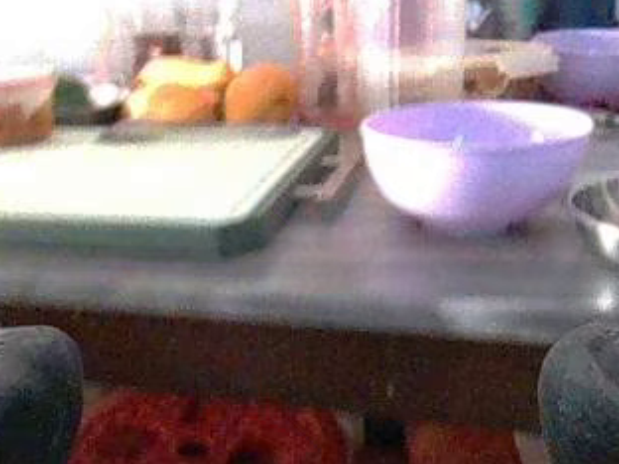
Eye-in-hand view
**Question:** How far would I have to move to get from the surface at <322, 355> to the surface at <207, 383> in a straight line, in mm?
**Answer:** ~78 millimeters

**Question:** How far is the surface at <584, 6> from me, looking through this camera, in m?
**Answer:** About 0.950 meters.

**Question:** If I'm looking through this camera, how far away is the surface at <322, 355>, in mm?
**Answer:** Roughly 441 millimeters from the viewpoint.

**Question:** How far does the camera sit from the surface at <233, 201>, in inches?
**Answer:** The surface at <233, 201> sits about 20.7 inches away.

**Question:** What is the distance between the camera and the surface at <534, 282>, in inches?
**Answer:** It's 17.0 inches away.

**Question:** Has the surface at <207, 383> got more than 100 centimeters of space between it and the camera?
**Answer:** No

